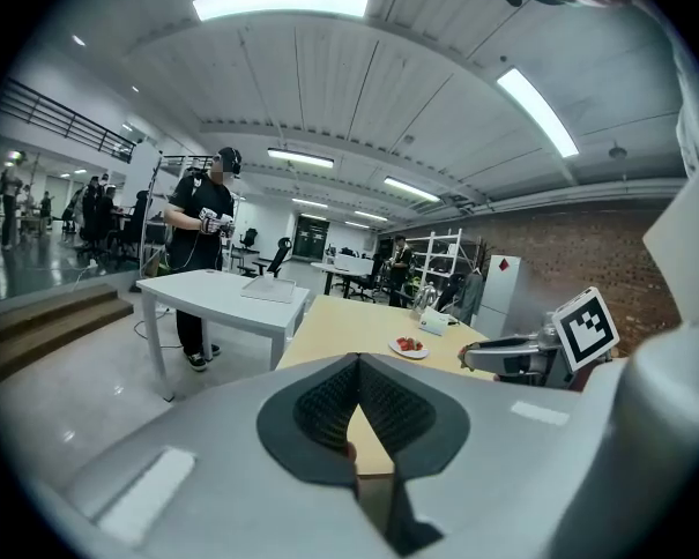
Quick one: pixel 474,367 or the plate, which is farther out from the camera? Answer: plate
